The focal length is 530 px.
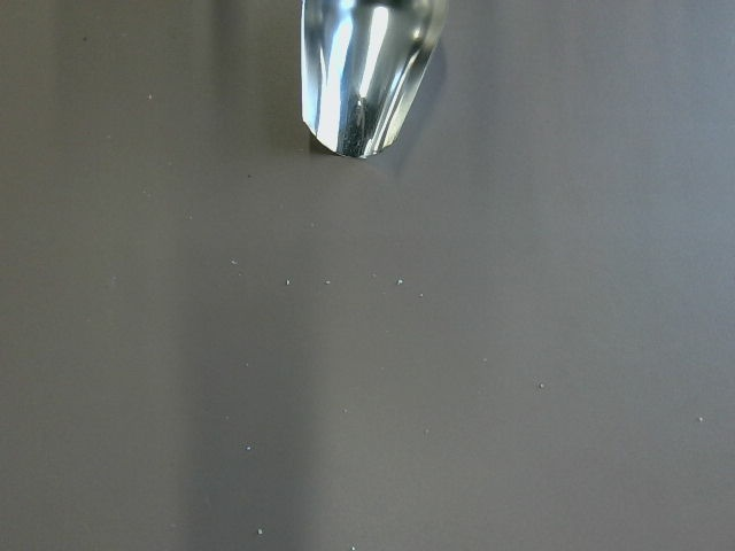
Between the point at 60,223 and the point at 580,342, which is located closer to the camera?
the point at 580,342

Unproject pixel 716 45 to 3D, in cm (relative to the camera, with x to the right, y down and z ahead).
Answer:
(24.9, -16.4, 37.8)

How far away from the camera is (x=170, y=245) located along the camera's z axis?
39.0 centimetres

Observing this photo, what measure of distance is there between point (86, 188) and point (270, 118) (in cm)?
14.7

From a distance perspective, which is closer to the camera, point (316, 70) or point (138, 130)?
point (316, 70)

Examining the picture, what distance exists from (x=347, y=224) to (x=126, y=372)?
7.58 inches

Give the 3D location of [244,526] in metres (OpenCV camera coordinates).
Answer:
(-0.088, 0.178, 0.373)

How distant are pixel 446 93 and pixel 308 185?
120 mm

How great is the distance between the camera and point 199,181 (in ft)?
1.285

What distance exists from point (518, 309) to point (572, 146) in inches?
4.84

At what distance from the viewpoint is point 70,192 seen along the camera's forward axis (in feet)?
1.300

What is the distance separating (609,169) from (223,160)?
278 mm

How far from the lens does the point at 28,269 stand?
0.394 metres

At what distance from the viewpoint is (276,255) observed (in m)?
0.385

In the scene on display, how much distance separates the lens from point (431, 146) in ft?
1.261

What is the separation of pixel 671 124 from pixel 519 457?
0.258m

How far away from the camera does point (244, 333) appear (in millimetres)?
382

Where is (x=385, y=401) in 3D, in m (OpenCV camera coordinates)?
(0.012, 0.090, 0.374)

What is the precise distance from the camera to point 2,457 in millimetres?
386

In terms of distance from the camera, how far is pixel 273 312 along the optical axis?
15.06 inches
